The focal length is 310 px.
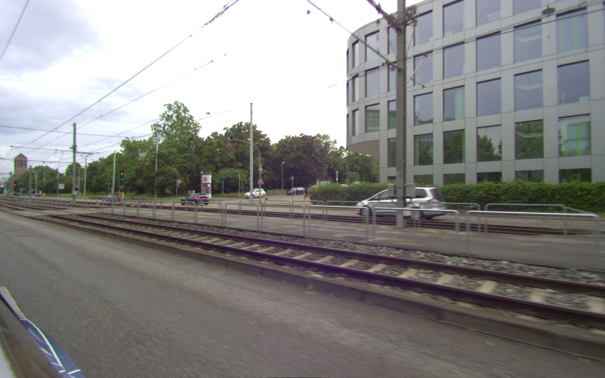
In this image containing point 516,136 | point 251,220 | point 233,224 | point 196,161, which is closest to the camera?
point 233,224

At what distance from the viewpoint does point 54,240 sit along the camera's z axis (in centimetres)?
950

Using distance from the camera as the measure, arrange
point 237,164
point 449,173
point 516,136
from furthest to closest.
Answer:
point 237,164 > point 449,173 > point 516,136

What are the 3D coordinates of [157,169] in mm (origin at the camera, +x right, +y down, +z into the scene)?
(-24385, -3040, 54627)

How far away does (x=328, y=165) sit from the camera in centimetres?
7336

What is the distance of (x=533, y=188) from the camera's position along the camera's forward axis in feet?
58.6

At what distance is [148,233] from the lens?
1080 cm

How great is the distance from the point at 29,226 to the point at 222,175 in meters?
40.8

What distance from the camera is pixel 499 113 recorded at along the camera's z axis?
2380 cm

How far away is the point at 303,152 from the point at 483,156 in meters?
47.2

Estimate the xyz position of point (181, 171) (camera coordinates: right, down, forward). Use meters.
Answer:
(-20.15, -2.79, 54.51)

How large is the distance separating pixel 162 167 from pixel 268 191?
19.7 metres

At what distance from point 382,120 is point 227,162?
38281 mm

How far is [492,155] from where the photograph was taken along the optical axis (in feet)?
79.4

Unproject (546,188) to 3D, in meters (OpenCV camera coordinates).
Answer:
(14.24, 0.04, 17.98)

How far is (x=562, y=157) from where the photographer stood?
2133 cm

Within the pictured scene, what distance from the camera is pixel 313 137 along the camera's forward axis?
73.4 m

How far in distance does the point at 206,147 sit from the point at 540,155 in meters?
50.3

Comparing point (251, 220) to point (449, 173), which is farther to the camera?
point (449, 173)

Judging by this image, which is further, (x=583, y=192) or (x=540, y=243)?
(x=583, y=192)

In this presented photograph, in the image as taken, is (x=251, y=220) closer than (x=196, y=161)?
Yes

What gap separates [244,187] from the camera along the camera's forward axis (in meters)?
58.1

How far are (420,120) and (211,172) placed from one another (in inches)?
1605
